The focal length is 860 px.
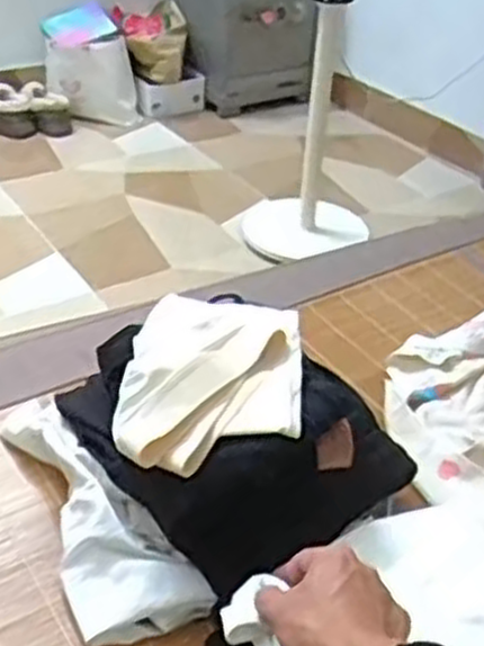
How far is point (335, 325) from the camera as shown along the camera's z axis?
1048mm

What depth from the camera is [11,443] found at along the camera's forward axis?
2.721ft

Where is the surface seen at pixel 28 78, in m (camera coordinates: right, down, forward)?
(-0.652, -0.747, 2.576)

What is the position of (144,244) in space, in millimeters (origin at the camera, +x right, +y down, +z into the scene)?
(-235, -189, 2067)

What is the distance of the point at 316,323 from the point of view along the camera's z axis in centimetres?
103.2

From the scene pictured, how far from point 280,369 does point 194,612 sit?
0.20m

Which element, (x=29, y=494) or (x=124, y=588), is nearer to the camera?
(x=124, y=588)

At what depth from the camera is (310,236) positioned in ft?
6.62

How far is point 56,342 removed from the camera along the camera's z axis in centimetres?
96.2

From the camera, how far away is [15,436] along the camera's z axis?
825mm

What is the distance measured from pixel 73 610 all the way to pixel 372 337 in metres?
0.49

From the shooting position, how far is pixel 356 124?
2.55m

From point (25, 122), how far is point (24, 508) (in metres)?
1.96

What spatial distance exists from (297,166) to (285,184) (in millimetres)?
70

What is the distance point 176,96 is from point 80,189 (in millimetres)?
568

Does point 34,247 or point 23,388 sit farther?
point 34,247

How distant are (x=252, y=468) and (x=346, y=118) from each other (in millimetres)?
2032

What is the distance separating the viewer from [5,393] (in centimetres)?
90.1

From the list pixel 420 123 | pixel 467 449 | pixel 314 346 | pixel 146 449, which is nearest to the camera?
pixel 146 449

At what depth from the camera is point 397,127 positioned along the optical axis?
2.60 metres

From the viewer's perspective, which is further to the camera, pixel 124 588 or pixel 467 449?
pixel 467 449

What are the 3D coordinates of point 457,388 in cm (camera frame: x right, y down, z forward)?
(23.2, 7.0, 94.3)

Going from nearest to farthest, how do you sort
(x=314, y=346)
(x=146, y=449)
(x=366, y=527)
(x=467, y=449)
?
1. (x=146, y=449)
2. (x=366, y=527)
3. (x=467, y=449)
4. (x=314, y=346)
